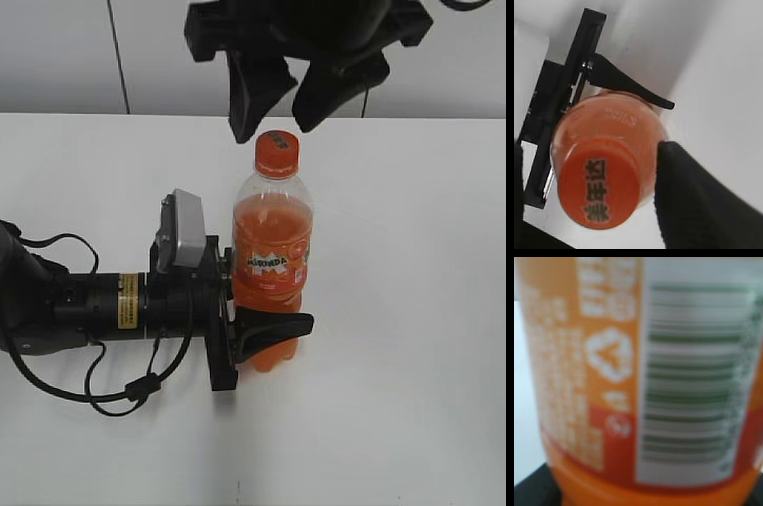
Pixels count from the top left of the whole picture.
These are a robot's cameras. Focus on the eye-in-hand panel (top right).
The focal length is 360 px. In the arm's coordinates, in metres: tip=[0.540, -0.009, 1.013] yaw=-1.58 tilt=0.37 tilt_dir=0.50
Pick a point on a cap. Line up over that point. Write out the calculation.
Cap: at (598, 185)
Spot straight below the gripper: (590, 171)
Offset right in the image ~ 0.002 m
Offset up in the image ~ -0.005 m
Image right, in the arm's axes = (cos(yaw), sin(yaw)) = (cos(-1.58), sin(-1.58)) = (-0.009, -1.000)
Image up, in the arm's axes = (-sin(yaw), cos(yaw)) = (1.000, -0.009)
Move = offset right * image right + offset up * image up = 0.002 * (-0.009, -1.000) + (-0.005) * (1.000, -0.009) = (-0.005, -0.002) m
Target = tip + move = (0.540, -0.009) + (-0.005, -0.002) = (0.535, -0.011) m
Length of the move = sqrt((-0.005)**2 + (-0.002)**2) = 0.005 m
Lined up to begin with (within 0.02 m)? 0.005 < 0.02, so yes
